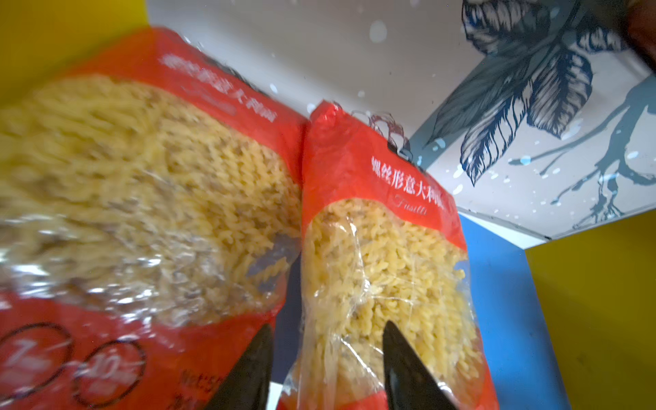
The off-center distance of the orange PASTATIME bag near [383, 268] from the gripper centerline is 36 millimeters right.
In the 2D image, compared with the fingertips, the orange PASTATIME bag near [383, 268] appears higher.
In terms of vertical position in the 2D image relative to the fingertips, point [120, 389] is further down.
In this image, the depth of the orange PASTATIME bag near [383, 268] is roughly 139 millimeters.
